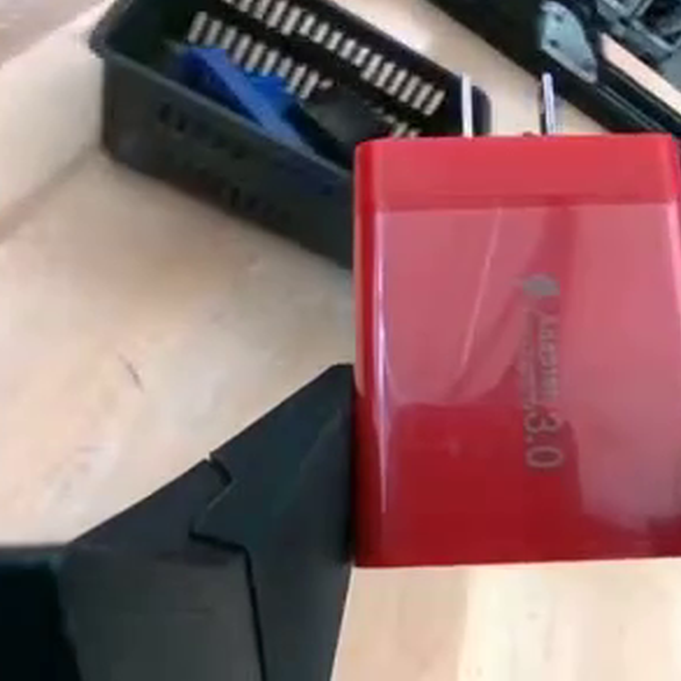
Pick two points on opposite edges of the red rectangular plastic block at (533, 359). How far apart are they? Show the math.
Actual span ≈ 5.2 cm
Edges: (527, 137), (540, 560)
Span in pixels = √((540 - 527)² + (560 - 137)²) = 423 px
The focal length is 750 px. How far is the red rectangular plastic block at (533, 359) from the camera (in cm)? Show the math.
Depth = focal length · actual span / span in pixels = 750 · 5.2 / 423 = 9.2 cm
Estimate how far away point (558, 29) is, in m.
0.530
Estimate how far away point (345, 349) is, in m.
0.281
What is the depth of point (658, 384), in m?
0.090
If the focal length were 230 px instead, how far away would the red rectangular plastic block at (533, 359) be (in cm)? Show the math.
Depth = focal length · actual span / span in pixels = 230 · 5.2 / 423 = 2.8 cm
